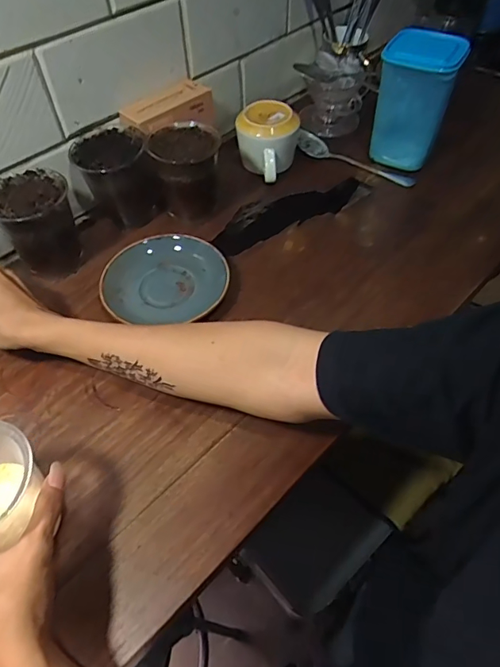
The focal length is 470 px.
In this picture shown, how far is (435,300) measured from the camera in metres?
0.551

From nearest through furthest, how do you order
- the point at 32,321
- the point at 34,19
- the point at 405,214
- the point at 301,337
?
the point at 301,337
the point at 32,321
the point at 34,19
the point at 405,214

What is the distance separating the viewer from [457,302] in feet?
1.813

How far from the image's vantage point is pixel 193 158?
0.540 meters

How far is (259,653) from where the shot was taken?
1182mm

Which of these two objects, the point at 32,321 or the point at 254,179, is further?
the point at 254,179

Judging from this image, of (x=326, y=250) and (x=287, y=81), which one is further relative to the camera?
(x=287, y=81)

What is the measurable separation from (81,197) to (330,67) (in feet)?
1.313

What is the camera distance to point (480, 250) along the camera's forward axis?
57.0cm

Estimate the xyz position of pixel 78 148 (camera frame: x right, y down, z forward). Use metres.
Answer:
(-0.204, -0.219, 0.559)

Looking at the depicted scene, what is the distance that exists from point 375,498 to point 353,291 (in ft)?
1.009

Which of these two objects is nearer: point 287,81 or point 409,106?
point 409,106

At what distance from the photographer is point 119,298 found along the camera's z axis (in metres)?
0.522

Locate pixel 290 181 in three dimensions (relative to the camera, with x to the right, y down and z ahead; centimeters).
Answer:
(5.7, -21.0, 65.1)

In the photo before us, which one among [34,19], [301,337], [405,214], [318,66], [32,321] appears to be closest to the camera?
[301,337]

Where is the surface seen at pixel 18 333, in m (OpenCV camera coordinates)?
(-0.212, 0.000, 0.432)

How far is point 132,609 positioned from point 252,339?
0.737ft

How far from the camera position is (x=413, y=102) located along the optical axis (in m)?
0.598

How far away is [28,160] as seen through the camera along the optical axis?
528 millimetres

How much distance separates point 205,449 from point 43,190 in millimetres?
337

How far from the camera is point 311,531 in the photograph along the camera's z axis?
0.644m

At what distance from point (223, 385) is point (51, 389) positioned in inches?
7.84

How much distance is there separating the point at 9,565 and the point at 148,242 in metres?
0.362
